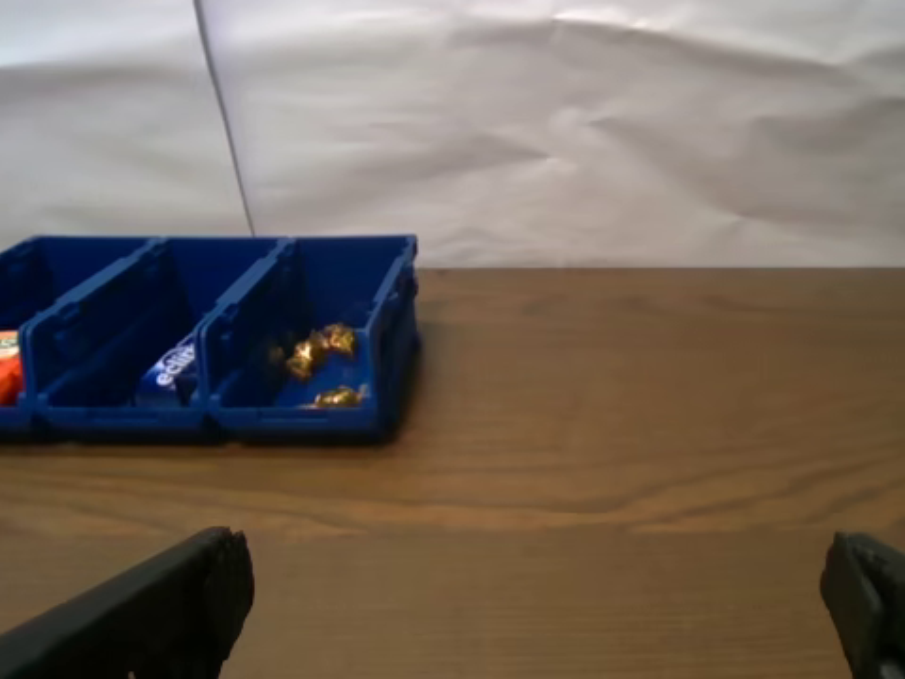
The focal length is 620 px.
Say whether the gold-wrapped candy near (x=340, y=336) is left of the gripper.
Yes.
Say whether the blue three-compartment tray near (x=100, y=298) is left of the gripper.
Yes.
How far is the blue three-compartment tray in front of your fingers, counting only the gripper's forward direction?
Approximately 27.8 cm.
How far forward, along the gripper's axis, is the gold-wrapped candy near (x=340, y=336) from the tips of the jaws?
Still 34.7 cm.
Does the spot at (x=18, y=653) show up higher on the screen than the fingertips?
No.
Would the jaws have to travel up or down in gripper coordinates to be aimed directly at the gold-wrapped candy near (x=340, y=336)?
Move down.
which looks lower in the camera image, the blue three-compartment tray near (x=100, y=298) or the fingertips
In the camera image, the fingertips appear lower than the blue three-compartment tray near (x=100, y=298).
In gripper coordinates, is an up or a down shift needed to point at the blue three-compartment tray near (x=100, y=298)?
Move the gripper down.
